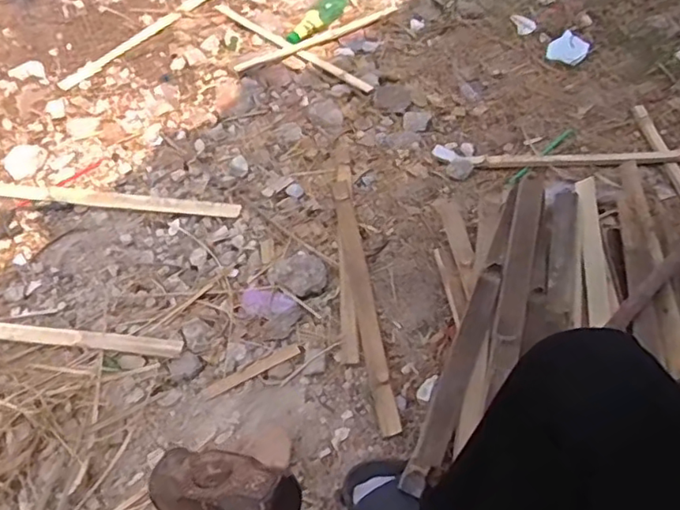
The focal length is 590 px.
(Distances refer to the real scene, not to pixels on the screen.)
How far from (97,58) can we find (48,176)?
0.356 metres

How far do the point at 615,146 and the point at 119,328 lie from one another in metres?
1.052

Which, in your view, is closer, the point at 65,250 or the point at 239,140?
the point at 65,250

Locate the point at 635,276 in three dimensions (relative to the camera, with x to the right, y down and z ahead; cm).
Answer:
(46.6, 3.4, 92.7)

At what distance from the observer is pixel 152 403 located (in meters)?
0.897

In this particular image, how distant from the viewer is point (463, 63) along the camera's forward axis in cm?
140.7

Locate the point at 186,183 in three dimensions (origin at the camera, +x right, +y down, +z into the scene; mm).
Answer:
(-302, -141, 1159)

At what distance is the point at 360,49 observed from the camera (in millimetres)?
1428

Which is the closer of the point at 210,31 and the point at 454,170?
the point at 454,170

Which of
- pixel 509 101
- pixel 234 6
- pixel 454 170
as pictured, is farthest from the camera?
pixel 234 6

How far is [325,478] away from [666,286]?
0.610 meters

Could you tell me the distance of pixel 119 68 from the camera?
4.327 ft

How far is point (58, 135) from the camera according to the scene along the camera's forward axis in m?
1.204

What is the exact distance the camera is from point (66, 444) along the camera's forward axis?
2.756 feet

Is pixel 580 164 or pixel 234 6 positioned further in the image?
pixel 234 6

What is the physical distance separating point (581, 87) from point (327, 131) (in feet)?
1.994

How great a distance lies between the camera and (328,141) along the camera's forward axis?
123.5 cm

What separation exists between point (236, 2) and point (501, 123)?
2.416 ft

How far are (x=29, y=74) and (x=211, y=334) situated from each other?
2.506 ft

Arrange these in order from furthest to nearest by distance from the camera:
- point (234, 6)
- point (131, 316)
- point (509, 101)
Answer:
1. point (234, 6)
2. point (509, 101)
3. point (131, 316)

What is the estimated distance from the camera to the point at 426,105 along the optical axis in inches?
52.52

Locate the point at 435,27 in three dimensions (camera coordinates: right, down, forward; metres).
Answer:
(0.239, -0.570, 1.468)

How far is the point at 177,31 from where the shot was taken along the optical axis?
4.638ft
